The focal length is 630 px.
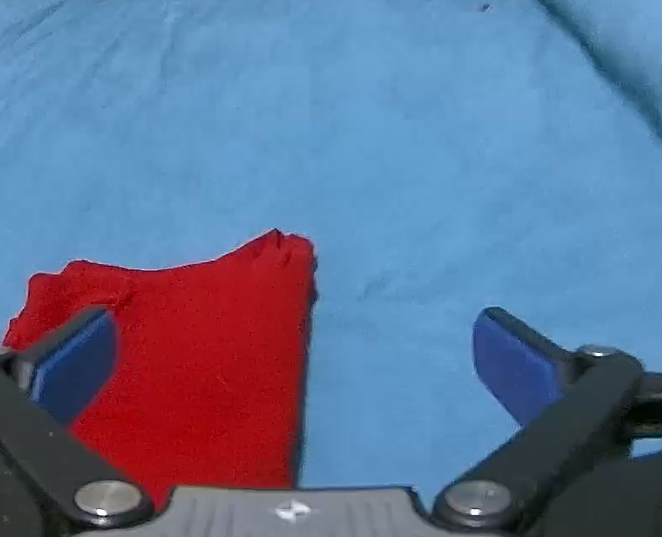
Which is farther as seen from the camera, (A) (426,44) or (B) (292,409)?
(A) (426,44)

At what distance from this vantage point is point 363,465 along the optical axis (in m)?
0.38

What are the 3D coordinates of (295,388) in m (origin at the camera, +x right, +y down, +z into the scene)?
(-0.023, 0.082, 0.420)

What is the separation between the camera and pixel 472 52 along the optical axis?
85.9 cm

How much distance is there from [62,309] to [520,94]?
1.917 ft

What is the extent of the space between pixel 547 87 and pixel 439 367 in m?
0.47

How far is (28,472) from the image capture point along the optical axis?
0.06 meters

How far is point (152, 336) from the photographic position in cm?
45.6

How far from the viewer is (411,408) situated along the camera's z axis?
0.41 m

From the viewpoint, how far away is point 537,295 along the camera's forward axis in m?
0.48

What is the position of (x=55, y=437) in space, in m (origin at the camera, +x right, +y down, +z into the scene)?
(-0.033, 0.022, 0.070)

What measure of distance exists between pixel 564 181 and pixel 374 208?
194 millimetres

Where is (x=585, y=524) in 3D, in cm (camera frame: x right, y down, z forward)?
(2.6, 2.7, 5.7)

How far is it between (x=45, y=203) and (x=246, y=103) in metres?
0.29

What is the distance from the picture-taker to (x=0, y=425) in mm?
71

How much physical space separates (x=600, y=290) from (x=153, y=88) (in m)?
0.64

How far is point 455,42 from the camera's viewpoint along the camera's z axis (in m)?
0.89

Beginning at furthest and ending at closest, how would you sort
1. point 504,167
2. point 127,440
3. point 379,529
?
1. point 504,167
2. point 127,440
3. point 379,529

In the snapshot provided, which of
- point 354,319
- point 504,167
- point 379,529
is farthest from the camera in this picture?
point 504,167

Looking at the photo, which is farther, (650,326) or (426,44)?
(426,44)

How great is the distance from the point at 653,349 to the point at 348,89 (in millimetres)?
517

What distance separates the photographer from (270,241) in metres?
0.53

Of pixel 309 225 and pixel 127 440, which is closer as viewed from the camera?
pixel 127 440
